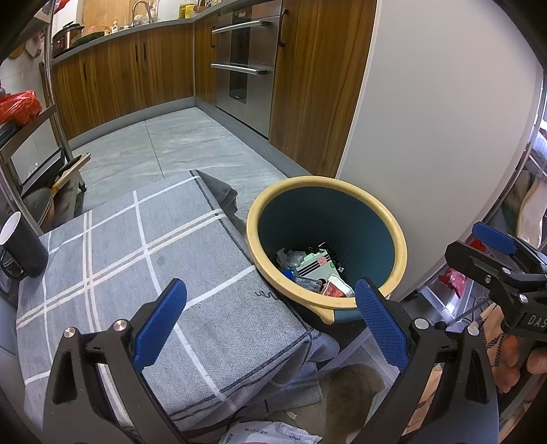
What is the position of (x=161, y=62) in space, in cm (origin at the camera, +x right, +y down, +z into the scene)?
(-78.3, -116.7, 102.0)

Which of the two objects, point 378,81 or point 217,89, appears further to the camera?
point 217,89

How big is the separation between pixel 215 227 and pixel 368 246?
0.949ft

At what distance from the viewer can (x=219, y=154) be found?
92.3 centimetres

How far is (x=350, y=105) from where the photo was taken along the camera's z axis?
1.464 ft

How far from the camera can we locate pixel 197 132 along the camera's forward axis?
3.596 ft

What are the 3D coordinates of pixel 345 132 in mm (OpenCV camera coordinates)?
(200, -246, 502)

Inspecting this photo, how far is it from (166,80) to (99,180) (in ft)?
3.092

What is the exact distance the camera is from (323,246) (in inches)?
18.44

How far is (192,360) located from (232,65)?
3.640 ft

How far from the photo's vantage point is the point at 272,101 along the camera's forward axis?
2.264 feet

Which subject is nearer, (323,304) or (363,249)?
(323,304)

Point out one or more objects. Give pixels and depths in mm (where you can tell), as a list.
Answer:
- grey checked cloth (137, 260): 274 mm
- black mug (21, 249)
- white packet (270, 434)
- white wall panel (438, 137): 230 mm

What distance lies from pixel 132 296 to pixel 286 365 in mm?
231

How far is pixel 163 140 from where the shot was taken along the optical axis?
1.023m

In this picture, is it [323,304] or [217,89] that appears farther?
[217,89]

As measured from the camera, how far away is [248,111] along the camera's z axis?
857mm

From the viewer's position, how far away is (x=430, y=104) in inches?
8.44
